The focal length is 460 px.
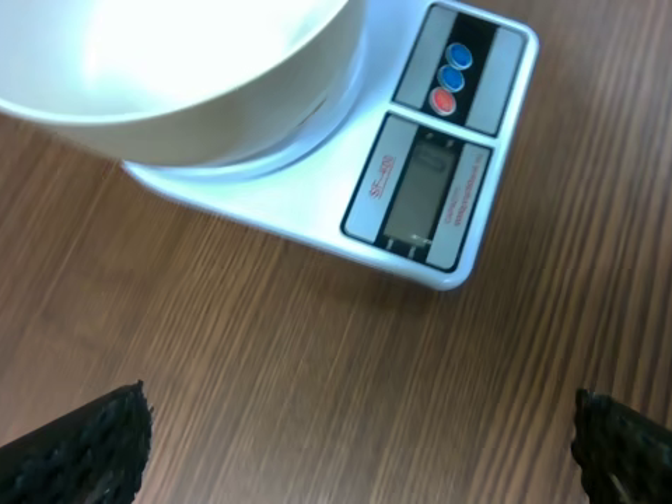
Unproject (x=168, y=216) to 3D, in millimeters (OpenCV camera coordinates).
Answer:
(-87, -19, 246)

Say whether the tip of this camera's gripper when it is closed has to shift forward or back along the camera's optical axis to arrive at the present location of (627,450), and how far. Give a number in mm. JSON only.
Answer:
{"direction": "back", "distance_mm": 20}

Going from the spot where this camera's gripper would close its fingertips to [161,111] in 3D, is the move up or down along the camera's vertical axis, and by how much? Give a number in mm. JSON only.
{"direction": "up", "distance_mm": 75}

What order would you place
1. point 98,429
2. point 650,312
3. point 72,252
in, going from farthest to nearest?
1. point 72,252
2. point 650,312
3. point 98,429

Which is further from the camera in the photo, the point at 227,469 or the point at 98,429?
the point at 227,469

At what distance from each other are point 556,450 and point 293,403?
118mm

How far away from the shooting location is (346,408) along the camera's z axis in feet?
0.673

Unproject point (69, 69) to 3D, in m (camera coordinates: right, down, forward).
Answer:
(-0.122, -0.084, 0.218)

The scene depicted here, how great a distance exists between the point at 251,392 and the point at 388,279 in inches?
3.27

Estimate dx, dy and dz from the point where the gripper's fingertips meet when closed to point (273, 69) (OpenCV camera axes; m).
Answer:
(-0.025, -0.089, 0.043)

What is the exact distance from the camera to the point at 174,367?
0.221 m

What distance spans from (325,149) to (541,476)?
0.175 meters

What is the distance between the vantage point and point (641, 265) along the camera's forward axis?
0.677ft

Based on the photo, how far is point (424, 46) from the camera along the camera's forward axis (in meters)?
0.232

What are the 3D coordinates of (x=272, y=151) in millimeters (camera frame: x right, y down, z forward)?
(-28, -45, 206)

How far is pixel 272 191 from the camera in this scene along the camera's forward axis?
0.216 metres

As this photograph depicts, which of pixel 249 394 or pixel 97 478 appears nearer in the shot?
pixel 97 478

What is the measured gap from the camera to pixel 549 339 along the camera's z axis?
202 millimetres

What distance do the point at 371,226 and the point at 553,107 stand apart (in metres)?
0.125

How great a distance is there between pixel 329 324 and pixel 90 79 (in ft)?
0.521

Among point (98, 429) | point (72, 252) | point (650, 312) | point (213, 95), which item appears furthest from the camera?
point (72, 252)

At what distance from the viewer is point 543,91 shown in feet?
0.789

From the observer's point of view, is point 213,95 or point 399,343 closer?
point 213,95

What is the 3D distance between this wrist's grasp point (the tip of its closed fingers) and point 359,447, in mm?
117

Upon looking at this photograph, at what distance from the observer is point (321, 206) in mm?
211

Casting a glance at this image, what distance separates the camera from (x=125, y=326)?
0.757 ft

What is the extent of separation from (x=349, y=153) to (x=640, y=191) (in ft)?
0.487
